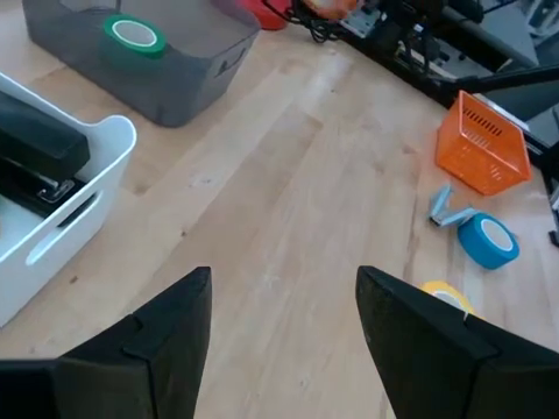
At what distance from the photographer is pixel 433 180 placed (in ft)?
1.659

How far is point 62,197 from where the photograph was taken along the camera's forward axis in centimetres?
23.4

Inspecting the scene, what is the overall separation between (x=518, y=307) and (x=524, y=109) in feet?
2.888

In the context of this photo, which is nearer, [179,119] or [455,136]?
[179,119]

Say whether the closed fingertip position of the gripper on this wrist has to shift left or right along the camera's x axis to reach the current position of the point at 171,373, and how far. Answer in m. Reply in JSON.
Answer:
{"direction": "left", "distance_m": 0.021}

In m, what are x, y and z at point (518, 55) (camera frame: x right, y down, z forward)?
(0.551, -0.357, 0.919)

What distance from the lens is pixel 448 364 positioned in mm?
67

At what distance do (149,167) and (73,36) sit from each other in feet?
0.435

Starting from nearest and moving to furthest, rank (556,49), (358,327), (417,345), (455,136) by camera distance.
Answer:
(417,345)
(358,327)
(455,136)
(556,49)

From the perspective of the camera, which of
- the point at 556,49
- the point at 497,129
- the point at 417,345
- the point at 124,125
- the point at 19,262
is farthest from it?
the point at 556,49

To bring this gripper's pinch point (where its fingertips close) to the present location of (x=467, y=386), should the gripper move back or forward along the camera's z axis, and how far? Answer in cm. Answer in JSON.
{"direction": "back", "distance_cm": 4.7}

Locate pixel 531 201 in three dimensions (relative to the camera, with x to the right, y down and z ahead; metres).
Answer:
(0.380, -0.011, 0.602)

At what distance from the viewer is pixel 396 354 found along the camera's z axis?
0.279ft

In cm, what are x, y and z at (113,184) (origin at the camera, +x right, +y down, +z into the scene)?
(-9.8, -1.5, 21.5)

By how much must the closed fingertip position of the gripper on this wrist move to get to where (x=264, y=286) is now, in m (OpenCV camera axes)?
(-0.012, 0.039, 0.179)

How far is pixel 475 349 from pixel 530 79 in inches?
28.13

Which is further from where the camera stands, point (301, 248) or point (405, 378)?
point (301, 248)

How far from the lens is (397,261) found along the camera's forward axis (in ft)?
1.238

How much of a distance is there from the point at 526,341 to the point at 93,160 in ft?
0.796

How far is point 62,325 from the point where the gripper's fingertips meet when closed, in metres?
0.167

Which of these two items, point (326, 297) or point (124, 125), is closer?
point (124, 125)

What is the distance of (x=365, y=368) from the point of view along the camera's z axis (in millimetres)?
285

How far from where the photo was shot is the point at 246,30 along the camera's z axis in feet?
1.260

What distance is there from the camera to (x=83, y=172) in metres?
0.246

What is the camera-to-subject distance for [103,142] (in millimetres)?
230

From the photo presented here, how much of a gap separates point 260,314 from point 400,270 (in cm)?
16.3

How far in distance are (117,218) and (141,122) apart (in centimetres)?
11.0
